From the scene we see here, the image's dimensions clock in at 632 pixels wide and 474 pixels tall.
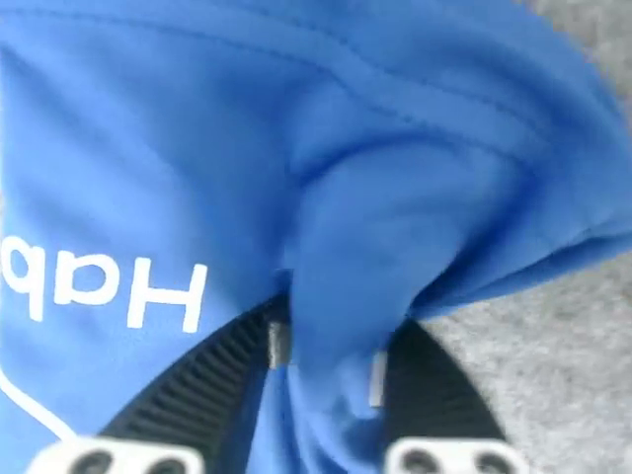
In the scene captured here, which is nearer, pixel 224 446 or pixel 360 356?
pixel 224 446

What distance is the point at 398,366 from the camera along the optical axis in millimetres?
99

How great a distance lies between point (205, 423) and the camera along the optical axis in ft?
0.28

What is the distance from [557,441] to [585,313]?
0.143 ft

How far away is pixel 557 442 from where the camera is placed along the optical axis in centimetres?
12.7

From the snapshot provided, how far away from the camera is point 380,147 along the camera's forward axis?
10.5cm

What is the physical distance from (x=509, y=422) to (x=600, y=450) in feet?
0.10

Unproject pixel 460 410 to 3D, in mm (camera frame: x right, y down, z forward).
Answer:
(26, 34, 87)

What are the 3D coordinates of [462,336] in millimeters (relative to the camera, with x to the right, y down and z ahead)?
(34, 25, 112)

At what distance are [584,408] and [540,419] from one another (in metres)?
0.01

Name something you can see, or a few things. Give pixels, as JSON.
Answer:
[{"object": "blue shirt", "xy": [297, 148]}]

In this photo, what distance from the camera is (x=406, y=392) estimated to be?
0.302 feet

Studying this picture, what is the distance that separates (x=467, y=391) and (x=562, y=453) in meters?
0.06

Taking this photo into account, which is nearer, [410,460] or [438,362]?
[410,460]

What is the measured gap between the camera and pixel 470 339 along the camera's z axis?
0.11 meters

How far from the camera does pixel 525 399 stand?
0.395ft

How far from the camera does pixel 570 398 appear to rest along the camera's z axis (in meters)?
0.12

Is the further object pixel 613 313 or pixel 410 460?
pixel 613 313
